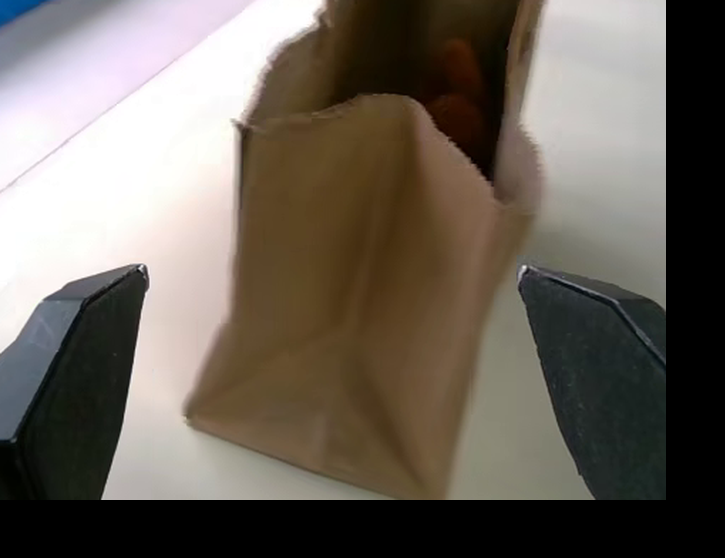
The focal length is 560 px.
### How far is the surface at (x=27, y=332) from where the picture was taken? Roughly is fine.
Roughly 3 inches.

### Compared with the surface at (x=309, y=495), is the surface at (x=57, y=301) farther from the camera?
nope

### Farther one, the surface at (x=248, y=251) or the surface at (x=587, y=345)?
The surface at (x=248, y=251) is further.

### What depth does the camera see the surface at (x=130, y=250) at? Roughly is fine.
Maybe 12 inches.

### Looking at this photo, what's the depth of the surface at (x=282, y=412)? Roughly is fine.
Maybe 8 inches.

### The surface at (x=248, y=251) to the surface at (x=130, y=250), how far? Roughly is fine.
Roughly 6 inches.

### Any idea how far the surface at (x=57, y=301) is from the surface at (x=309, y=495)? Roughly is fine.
They're about 6 inches apart.

